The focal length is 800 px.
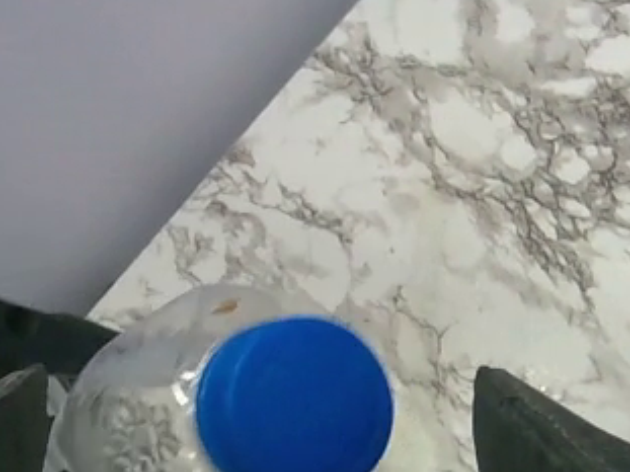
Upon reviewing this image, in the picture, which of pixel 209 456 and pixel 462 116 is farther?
pixel 462 116

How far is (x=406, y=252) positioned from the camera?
59.9 cm

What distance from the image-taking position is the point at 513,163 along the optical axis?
0.591 m

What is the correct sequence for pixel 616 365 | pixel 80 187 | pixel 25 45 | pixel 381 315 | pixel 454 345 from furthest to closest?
1. pixel 80 187
2. pixel 25 45
3. pixel 381 315
4. pixel 454 345
5. pixel 616 365

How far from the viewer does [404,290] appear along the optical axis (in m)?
0.583

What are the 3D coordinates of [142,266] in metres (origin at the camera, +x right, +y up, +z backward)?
(-0.160, -0.029, -0.732)

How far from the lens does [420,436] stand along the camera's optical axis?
522 mm

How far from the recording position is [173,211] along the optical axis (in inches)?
30.93

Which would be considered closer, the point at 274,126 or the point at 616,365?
the point at 616,365

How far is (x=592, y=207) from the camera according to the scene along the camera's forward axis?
543 mm

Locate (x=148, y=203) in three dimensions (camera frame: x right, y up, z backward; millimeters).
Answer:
(-160, 31, -765)

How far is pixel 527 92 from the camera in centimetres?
61.6

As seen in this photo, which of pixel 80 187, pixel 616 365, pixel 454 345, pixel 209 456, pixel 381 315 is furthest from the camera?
pixel 80 187

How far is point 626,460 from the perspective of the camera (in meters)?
0.096

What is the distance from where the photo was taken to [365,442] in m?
0.129

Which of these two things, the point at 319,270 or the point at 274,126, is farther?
the point at 274,126

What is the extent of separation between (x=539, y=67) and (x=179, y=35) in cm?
30.8

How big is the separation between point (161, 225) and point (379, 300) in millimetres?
285

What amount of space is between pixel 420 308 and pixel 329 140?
7.58 inches

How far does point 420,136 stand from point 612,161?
15.4 cm

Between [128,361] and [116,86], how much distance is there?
561 mm

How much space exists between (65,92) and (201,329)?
21.90 inches

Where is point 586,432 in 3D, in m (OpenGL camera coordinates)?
(0.037, -0.027, -0.107)
